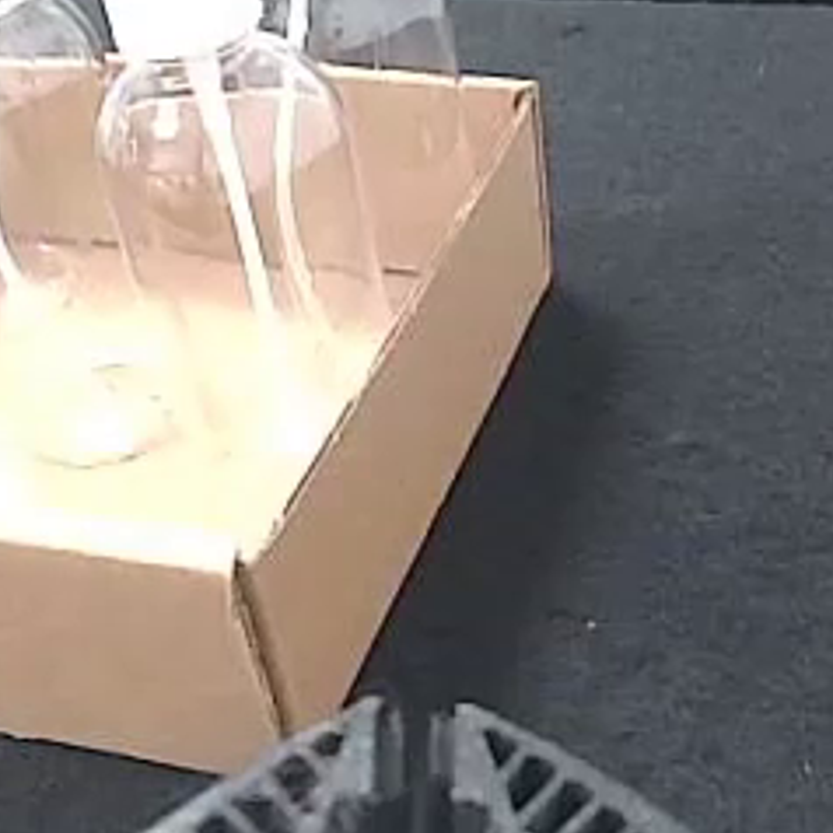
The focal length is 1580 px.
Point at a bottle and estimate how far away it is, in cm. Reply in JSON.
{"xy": [225, 145], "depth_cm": 25.9}
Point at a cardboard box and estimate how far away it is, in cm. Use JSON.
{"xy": [113, 635], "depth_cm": 24.6}
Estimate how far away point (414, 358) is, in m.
0.28
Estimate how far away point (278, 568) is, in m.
0.24
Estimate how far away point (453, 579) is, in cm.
28.6
